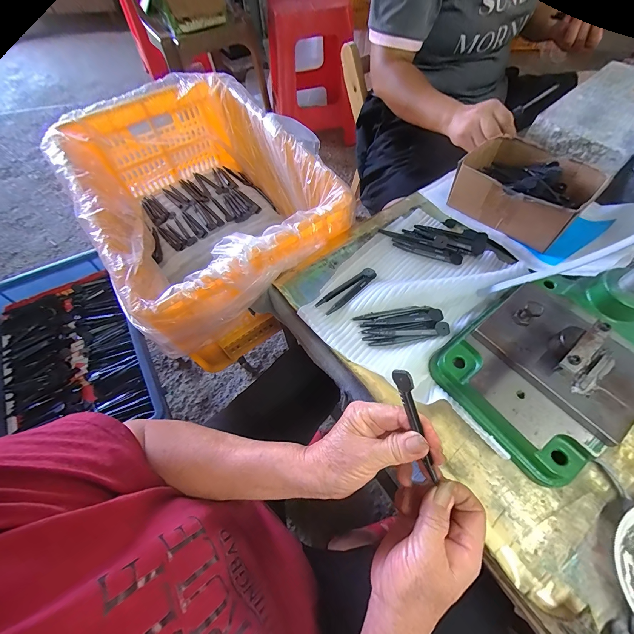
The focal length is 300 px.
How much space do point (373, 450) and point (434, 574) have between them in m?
0.09

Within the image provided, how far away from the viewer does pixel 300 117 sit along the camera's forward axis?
1.19 metres

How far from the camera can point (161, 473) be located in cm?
27.0

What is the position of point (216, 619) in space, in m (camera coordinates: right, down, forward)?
(-0.068, 0.205, 0.204)

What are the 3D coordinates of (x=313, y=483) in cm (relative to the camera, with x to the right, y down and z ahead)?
(-0.3, 13.7, 24.7)

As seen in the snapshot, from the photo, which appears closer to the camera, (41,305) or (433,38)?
(433,38)

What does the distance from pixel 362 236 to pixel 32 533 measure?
43.7 cm

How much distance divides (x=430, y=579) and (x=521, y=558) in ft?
0.40

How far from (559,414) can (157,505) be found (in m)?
0.37

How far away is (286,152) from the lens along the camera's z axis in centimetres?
50.7

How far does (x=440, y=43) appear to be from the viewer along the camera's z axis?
22.53 inches

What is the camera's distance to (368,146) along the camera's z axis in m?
0.76

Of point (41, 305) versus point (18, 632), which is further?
point (41, 305)

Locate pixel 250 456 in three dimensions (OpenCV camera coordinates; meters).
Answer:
(-0.060, 0.126, 0.272)

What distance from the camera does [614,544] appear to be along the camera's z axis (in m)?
0.27

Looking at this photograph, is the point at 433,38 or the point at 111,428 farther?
the point at 433,38

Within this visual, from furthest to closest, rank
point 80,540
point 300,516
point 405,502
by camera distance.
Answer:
point 300,516 > point 405,502 > point 80,540

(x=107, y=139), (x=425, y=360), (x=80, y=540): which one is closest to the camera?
(x=80, y=540)

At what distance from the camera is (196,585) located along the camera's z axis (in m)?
0.21

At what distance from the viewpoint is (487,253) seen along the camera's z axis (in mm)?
426

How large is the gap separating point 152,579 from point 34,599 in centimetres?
6.3

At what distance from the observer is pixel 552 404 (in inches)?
11.54

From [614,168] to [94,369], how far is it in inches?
35.48
